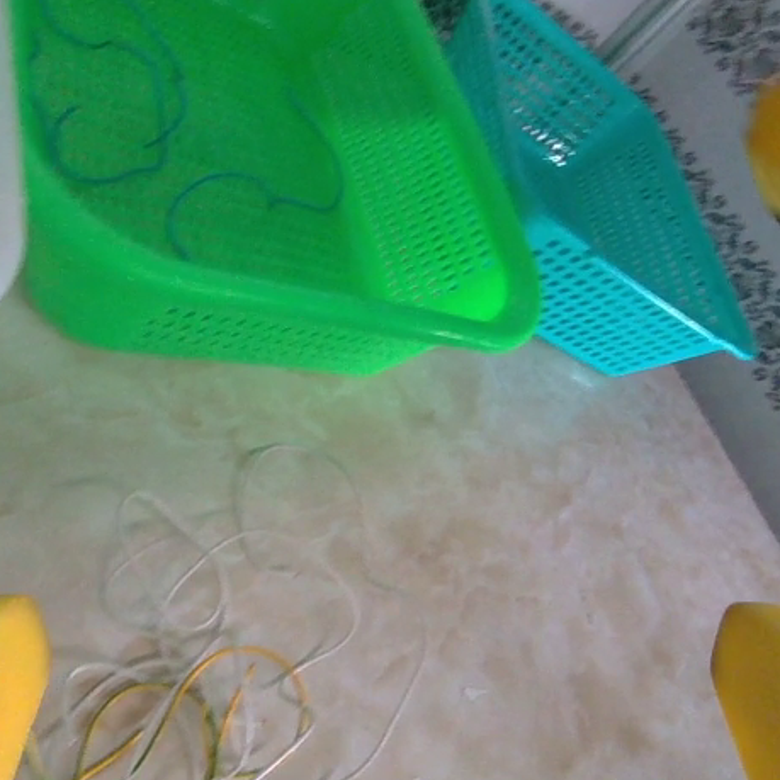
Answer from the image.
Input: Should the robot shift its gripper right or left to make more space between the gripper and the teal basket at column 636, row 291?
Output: Left
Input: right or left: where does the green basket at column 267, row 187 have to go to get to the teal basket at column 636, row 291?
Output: Right
